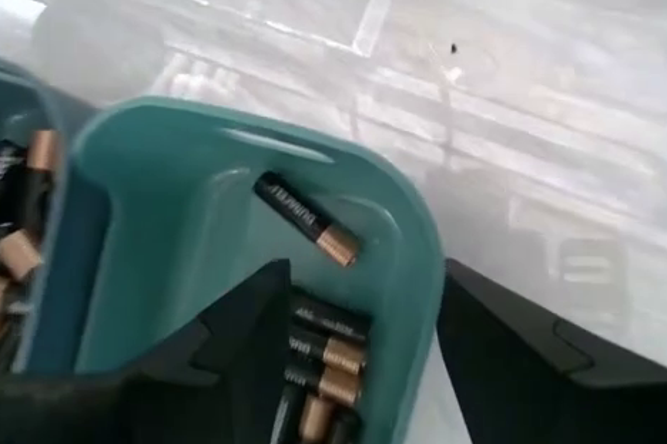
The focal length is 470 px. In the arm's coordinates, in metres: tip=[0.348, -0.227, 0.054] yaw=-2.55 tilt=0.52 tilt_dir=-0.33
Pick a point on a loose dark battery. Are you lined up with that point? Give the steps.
Loose dark battery: at (305, 219)
Going straight down, the gripper lands at: (398, 271)
Gap right in the image ≈ -0.029 m
Gap up in the image ≈ 0.017 m
Image right, in the arm's axes = (cos(yaw), sin(yaw)) = (cos(-2.55), sin(-2.55)) = (-0.830, -0.558)
Image up, in the arm's axes = (-sin(yaw), cos(yaw)) = (0.558, -0.830)
Move = gap right × image right + gap up × image up = -0.029 × (-0.830, -0.558) + 0.017 × (0.558, -0.830) = (0.034, 0.002) m
New position = tip + move = (0.348, -0.227) + (0.034, 0.002) = (0.382, -0.225) m
Length of the move = √(0.034² + 0.002²) = 0.034 m
Lined up (within 0.02 m)? 0.034 ≥ 0.02, so no
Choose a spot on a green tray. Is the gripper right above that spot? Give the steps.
Green tray: at (176, 182)
Going straight down, the gripper lands at: (398, 271)
Gap right in the image ≈ -0.071 m
Gap up in the image ≈ 0.029 m
Image right, in the arm's axes = (cos(yaw), sin(yaw)) = (cos(-2.55), sin(-2.55)) = (-0.830, -0.558)
Image up, in the arm's axes = (-sin(yaw), cos(yaw)) = (0.558, -0.830)
Move = gap right × image right + gap up × image up = -0.071 × (-0.830, -0.558) + 0.029 × (0.558, -0.830) = (0.075, 0.016) m
New position = tip + move = (0.348, -0.227) + (0.075, 0.016) = (0.423, -0.211) m
Length of the move = √(0.075² + 0.016²) = 0.077 m
Lined up (within 0.02 m)? 0.077 ≥ 0.02, so no
